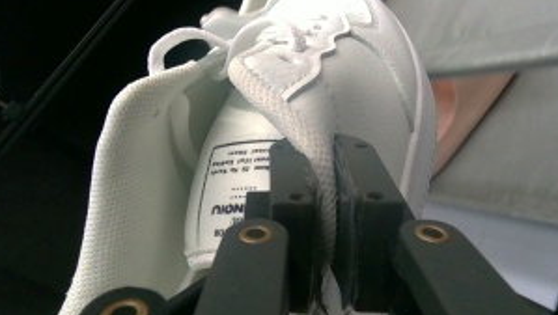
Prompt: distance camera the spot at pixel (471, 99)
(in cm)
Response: The depth is 42.6 cm.

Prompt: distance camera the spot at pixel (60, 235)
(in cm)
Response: The depth is 125.7 cm.

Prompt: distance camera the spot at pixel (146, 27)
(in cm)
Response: The depth is 130.1 cm.

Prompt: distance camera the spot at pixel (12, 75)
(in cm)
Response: The depth is 118.2 cm.

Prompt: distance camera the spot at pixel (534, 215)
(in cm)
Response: The depth is 34.0 cm.

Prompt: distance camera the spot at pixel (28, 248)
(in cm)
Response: The depth is 121.5 cm.

